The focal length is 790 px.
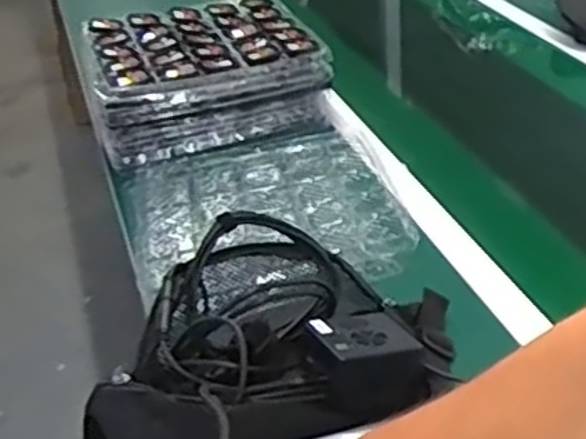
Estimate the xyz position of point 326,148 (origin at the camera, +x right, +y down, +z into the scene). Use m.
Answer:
(0.043, -0.090, 0.999)

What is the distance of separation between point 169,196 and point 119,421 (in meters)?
0.366

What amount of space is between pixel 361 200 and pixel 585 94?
27.59 inches

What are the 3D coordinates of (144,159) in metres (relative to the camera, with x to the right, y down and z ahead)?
(-0.181, -0.076, 1.018)

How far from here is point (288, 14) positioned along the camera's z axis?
1.124 meters

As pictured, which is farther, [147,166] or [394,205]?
[147,166]

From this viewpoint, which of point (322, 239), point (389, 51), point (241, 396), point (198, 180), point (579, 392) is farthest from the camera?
point (389, 51)

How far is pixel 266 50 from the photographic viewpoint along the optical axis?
103.3 centimetres

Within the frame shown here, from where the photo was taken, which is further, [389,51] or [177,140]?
[389,51]

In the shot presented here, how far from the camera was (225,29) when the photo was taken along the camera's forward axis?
1.113m

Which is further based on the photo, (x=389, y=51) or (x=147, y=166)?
(x=389, y=51)

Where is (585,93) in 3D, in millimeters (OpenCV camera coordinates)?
(533, -232, 1376)

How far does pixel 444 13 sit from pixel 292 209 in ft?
3.191

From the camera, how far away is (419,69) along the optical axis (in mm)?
2055

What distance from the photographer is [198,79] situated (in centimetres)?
98.3

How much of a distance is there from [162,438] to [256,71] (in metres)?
0.533

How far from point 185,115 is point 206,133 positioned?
1.48 inches

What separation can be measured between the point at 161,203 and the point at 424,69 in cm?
128.3

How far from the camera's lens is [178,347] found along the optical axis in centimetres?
65.5

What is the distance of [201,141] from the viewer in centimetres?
103.0

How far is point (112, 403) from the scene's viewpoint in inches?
24.96

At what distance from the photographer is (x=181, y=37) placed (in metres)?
1.091

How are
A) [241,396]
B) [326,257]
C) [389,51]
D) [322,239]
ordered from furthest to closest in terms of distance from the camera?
[389,51] > [322,239] > [326,257] > [241,396]
